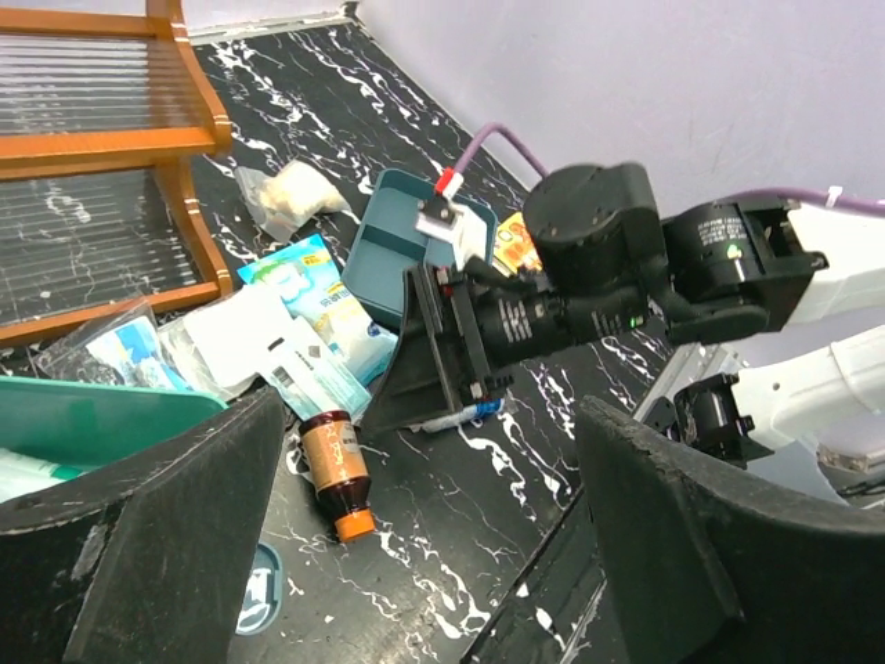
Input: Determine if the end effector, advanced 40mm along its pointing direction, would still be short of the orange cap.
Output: yes
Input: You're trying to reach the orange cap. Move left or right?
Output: left
